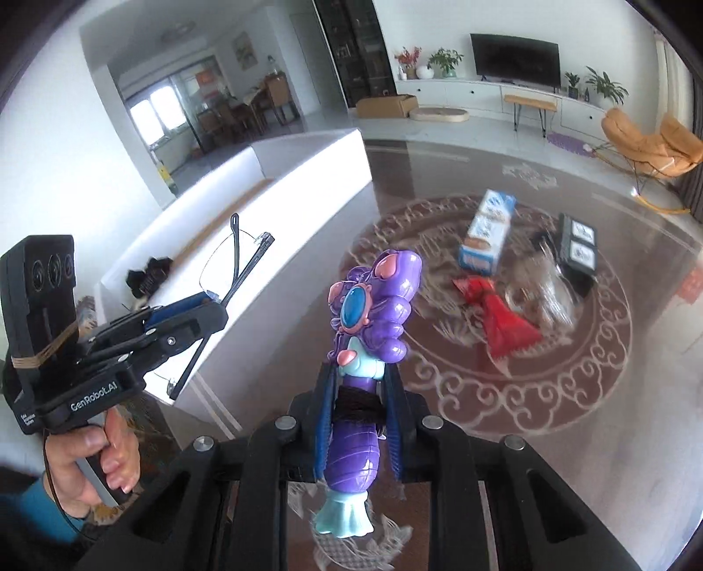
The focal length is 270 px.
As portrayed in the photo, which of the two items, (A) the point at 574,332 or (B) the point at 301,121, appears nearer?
(A) the point at 574,332

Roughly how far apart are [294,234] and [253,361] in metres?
0.18

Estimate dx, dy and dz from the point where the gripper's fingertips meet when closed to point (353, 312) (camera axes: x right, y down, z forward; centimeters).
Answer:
(-0.2, -3.2, -2.3)

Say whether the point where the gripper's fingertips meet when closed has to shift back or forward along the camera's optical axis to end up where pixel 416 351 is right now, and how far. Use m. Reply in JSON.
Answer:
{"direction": "forward", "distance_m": 0.104}

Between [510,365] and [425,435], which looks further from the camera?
[510,365]

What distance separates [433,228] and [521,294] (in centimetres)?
14.4

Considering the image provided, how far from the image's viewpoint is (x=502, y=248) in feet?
0.92

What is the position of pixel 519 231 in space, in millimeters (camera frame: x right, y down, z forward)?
(210, -90, 294)

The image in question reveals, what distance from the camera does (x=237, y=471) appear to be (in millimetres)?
61

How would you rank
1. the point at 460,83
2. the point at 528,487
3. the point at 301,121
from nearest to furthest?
1. the point at 528,487
2. the point at 460,83
3. the point at 301,121

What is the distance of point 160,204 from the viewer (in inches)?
100.03

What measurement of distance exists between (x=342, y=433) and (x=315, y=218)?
341mm

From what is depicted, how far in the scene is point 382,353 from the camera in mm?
97

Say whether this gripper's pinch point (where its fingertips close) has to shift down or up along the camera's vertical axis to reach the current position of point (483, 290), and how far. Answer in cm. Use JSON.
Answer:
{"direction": "up", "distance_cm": 4.6}

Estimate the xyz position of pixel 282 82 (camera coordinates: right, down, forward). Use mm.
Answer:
(-1118, -3331, 2994)

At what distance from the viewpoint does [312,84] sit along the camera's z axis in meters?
3.30

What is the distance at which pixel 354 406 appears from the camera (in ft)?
0.31

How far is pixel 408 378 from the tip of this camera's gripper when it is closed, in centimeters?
10.4

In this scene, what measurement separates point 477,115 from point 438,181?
2596 mm

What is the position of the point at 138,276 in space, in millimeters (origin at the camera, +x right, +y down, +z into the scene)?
(-394, -45, 373)

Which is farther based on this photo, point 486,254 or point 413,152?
point 413,152

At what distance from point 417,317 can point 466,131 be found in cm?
236.0

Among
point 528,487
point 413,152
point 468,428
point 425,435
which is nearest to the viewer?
point 528,487

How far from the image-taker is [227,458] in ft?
0.21

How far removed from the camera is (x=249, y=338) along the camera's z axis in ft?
0.95

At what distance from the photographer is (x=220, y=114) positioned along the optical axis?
3376 millimetres

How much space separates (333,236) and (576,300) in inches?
12.52
